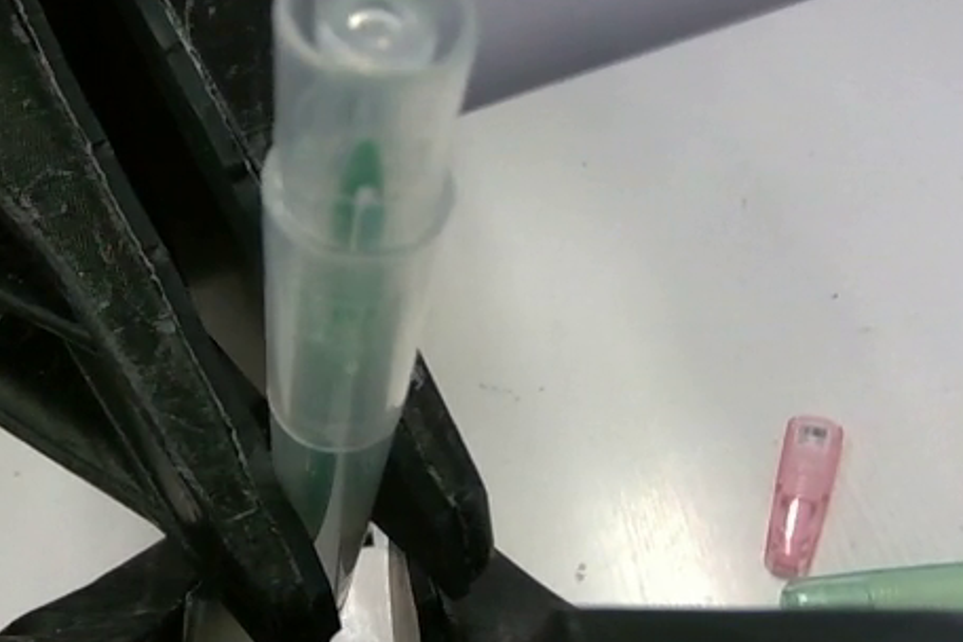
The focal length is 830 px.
Estimate the actual length of the stubby pink marker.
1) 0.08 meters
2) 0.06 meters
1)
Tell me the distance from the viewpoint to the stubby pink marker.
1) 0.17 meters
2) 0.66 meters
3) 0.42 meters
4) 0.27 meters
3)
